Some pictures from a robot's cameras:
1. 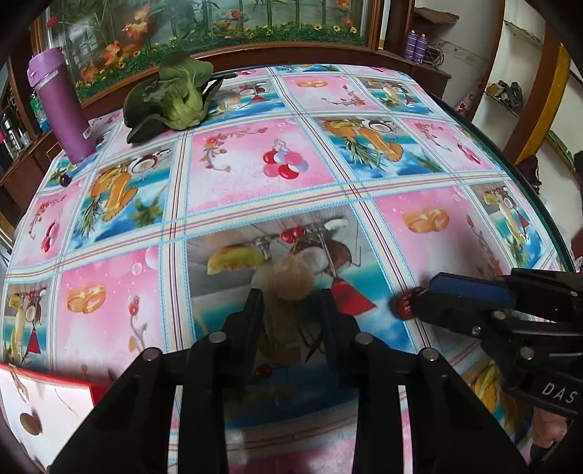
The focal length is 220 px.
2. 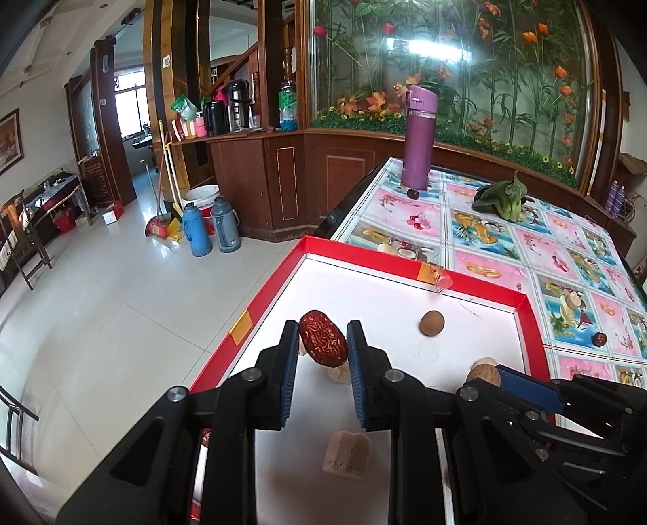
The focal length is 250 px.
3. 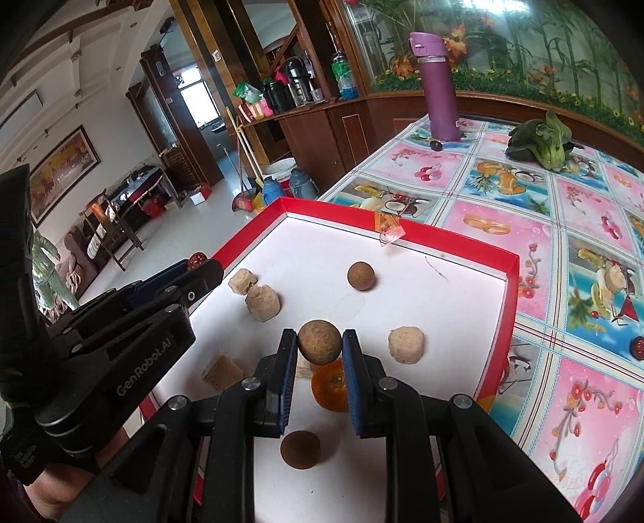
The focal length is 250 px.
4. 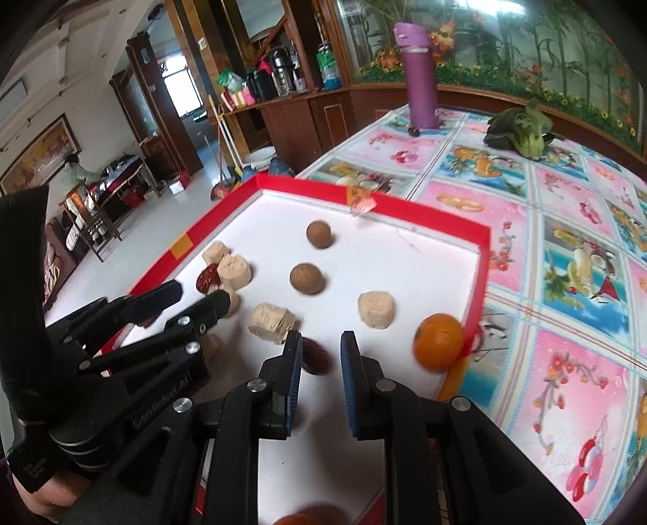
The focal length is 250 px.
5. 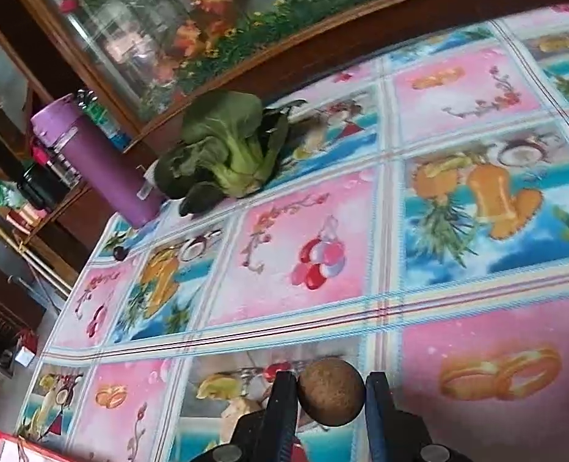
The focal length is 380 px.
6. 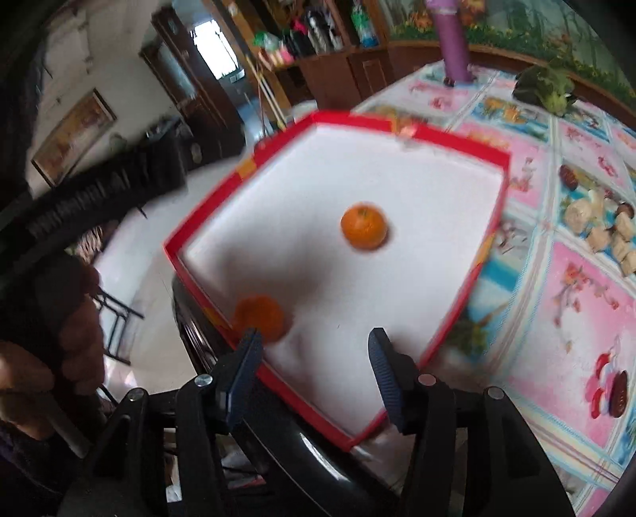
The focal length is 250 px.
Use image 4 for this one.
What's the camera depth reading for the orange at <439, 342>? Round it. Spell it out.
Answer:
four inches
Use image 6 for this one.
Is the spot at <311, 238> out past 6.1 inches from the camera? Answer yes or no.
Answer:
yes
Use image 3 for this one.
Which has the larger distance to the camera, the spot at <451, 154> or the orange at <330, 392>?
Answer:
the spot at <451, 154>
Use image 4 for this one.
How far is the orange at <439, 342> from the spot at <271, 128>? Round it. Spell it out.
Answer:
sixty-seven inches
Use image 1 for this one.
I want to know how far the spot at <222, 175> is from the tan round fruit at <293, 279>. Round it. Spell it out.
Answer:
four inches
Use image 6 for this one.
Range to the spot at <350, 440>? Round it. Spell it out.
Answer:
four inches
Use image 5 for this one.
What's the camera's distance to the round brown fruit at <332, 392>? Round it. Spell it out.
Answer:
four inches
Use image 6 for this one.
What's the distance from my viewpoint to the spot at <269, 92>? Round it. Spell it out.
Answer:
sixty-four inches
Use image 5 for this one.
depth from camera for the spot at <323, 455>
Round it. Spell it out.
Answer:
six inches
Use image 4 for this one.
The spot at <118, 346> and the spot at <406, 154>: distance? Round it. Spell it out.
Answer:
seventeen inches
